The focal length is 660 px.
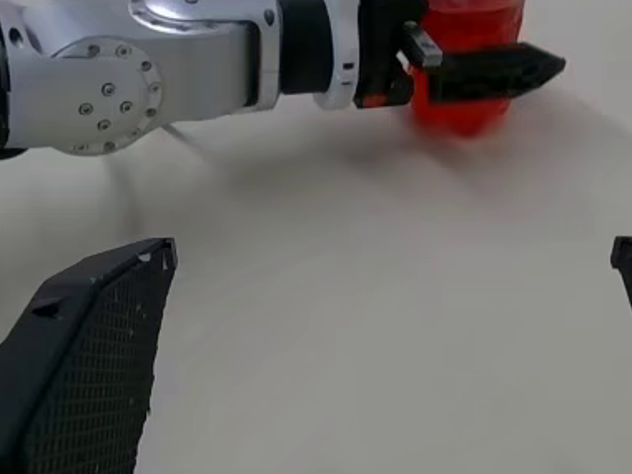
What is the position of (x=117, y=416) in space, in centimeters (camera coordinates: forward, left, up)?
(8.2, 2.4, -2.2)

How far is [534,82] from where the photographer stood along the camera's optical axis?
30.6cm

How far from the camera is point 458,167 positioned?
34.4cm

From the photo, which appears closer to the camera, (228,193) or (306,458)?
(306,458)

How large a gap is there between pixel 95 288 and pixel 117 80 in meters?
0.197

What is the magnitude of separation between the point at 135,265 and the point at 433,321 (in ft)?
0.664

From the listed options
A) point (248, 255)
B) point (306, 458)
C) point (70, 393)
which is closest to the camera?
point (70, 393)

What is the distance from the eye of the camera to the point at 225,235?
32.3 centimetres

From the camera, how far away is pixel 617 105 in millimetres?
370

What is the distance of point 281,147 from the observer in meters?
0.366

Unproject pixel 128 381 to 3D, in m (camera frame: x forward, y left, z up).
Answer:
(0.086, 0.024, -0.019)

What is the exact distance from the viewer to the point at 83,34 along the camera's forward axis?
244 millimetres

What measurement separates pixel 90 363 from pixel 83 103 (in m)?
0.208

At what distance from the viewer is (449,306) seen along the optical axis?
282 mm

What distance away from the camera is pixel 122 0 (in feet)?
0.883

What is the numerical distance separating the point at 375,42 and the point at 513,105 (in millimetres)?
124

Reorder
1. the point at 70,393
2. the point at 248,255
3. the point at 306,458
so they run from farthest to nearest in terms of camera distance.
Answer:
the point at 248,255 → the point at 306,458 → the point at 70,393

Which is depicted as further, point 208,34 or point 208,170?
point 208,170

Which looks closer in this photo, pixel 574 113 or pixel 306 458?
pixel 306 458

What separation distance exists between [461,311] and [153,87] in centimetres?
15.9

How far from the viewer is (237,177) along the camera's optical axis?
351mm

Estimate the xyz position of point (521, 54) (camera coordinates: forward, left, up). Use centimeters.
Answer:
(30.0, -9.6, 8.6)

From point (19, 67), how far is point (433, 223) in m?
0.193
